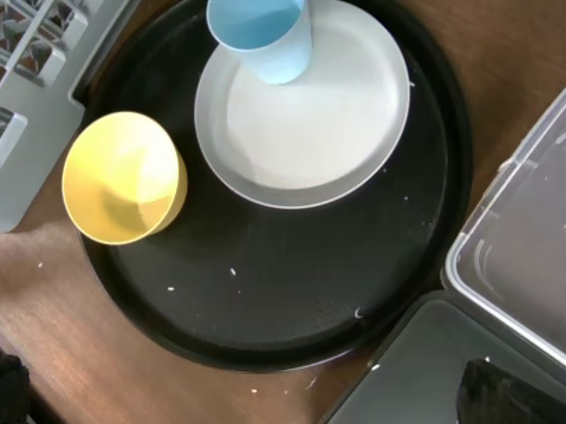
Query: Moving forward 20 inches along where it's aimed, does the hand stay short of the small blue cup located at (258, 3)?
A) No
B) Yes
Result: A
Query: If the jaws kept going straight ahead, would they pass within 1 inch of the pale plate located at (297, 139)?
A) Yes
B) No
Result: B
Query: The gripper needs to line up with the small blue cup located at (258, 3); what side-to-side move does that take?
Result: 0.5 inches right
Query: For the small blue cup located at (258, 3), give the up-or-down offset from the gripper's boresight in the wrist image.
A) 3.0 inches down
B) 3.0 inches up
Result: B
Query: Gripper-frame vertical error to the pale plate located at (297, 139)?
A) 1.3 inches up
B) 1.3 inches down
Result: B
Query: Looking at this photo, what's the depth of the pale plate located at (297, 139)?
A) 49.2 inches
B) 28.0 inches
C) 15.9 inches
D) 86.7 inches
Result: C
